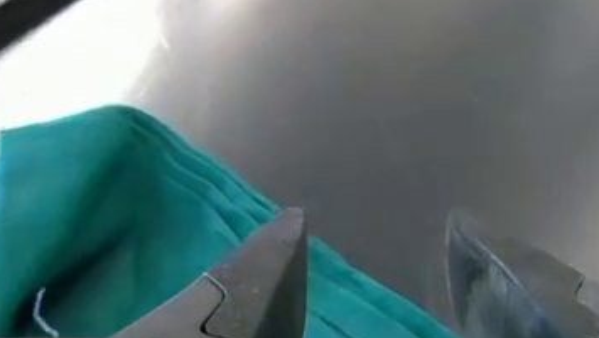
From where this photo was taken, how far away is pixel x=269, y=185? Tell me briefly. Somewhere near 259 mm.
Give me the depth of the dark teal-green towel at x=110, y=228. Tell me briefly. Roughly 235 mm.
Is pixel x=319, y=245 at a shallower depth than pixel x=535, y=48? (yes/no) yes
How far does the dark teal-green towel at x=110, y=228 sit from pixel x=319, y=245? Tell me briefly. Looks like 88 mm.
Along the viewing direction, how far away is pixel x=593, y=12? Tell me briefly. About 303 mm.
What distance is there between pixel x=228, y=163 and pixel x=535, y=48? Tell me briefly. Estimated: 178 mm.
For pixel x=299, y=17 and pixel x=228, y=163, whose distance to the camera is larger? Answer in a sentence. Pixel x=299, y=17 is more distant.
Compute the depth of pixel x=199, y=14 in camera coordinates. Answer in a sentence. I'd estimate 347 mm.
